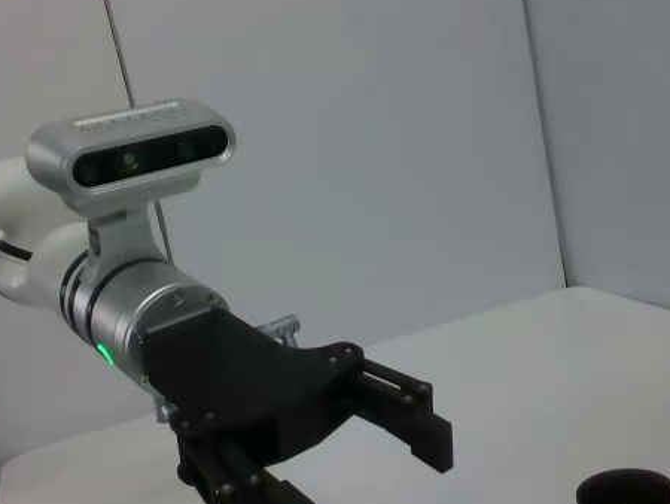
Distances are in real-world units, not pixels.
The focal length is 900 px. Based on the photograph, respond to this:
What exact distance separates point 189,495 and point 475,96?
0.474m

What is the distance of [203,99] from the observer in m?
0.805

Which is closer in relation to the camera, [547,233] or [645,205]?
[645,205]

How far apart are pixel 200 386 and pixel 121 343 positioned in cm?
5.1

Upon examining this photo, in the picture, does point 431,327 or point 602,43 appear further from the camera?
point 431,327

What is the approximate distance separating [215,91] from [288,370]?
0.456m

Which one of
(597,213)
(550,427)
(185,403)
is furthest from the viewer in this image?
(597,213)

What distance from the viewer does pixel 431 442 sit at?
398 mm

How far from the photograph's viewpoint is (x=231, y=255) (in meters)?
0.838

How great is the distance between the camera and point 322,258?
2.846ft

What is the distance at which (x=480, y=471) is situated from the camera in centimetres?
59.3

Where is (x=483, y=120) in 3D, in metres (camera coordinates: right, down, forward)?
(0.149, -0.132, 0.898)

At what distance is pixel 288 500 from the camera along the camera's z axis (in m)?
0.341

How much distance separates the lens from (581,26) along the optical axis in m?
0.820

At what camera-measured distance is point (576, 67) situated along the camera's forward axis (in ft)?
2.768

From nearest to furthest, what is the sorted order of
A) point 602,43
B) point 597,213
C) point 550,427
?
1. point 550,427
2. point 602,43
3. point 597,213

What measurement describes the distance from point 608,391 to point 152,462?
1.164ft

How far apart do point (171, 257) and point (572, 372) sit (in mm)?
363

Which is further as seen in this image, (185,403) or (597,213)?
(597,213)

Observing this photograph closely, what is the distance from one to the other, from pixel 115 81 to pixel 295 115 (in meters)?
0.164

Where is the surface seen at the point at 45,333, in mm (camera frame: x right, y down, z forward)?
(-250, 70, 792)

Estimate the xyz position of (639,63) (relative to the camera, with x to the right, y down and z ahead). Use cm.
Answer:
(25.9, -16.0, 76.1)

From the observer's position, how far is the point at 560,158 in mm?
916
